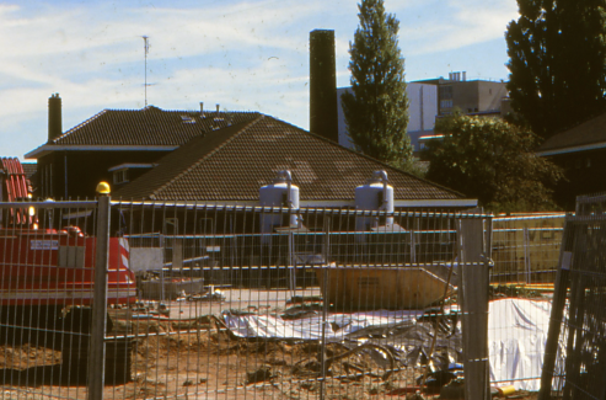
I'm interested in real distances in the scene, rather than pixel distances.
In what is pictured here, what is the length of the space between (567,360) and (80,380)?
8.54 feet

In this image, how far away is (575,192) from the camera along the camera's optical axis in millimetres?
45378

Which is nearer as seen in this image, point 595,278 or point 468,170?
point 595,278

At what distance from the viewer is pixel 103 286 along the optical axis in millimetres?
4604

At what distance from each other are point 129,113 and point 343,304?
5599cm

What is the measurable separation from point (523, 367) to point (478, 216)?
5860mm

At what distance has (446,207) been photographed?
41.8 meters

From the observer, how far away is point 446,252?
6624 mm

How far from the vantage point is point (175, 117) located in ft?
200

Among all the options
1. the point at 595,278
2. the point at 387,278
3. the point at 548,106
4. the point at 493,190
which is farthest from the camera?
the point at 548,106

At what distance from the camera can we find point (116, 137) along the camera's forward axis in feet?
185

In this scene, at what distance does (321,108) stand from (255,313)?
53.8m

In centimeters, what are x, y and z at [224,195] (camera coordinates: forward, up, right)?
(4065, 18, -307)

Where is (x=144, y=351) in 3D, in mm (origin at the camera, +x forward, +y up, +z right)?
(5160, -755, -790)

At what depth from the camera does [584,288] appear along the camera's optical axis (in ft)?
17.9

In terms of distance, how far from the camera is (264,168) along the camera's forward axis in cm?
4341

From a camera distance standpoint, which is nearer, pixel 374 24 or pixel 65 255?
pixel 65 255

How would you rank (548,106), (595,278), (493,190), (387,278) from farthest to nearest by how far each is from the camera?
(548,106) → (493,190) → (387,278) → (595,278)

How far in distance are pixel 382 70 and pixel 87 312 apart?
59148 mm

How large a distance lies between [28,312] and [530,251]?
9.20m

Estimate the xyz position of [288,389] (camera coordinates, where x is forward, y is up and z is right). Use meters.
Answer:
(6.83, -1.26, -0.10)

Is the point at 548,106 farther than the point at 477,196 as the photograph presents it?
Yes

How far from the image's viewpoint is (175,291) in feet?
16.9
